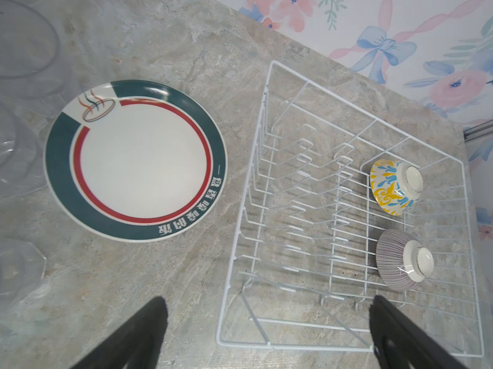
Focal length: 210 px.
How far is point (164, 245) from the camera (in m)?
0.298
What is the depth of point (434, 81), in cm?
56.7
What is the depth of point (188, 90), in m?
0.357
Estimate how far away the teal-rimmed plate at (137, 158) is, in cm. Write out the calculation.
Physical span ~ 19.7 cm
Opposite edges: (135, 80), (135, 241)
Apparent span = 241 - 80 = 161 px
Depth = focal length * physical span / apparent span = 210 * 19.7 / 161 = 25.7 cm
